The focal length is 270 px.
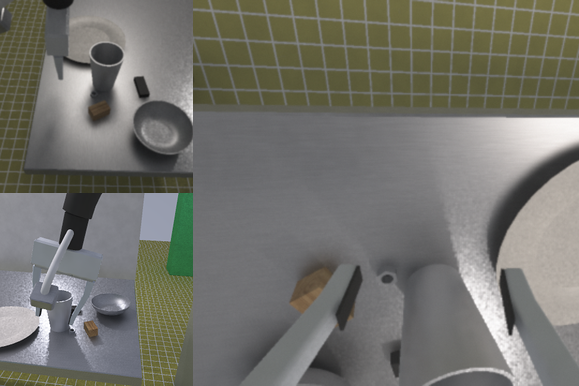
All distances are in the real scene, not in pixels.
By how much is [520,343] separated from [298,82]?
0.745 m

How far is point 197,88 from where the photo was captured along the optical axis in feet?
2.512

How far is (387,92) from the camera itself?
0.753m

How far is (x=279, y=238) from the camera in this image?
22.8 cm

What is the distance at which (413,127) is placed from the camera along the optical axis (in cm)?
18.7

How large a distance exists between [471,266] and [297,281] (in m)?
0.151

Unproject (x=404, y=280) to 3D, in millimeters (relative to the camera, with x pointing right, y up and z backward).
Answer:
(19, -80, -251)

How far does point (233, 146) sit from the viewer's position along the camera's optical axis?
7.71 inches

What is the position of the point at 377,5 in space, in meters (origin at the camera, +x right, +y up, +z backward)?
(-0.015, 0.446, -0.666)

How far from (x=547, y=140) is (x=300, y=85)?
0.694 metres

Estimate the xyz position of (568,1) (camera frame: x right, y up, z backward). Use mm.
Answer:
(484, 513, -632)

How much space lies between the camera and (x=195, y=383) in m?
0.300

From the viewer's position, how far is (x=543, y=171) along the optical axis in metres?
0.201

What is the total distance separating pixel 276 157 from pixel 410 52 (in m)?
0.627

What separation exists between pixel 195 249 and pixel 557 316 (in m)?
0.335

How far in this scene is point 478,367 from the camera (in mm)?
147

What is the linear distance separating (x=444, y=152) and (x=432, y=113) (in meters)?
0.029

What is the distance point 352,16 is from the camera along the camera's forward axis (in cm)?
67.9
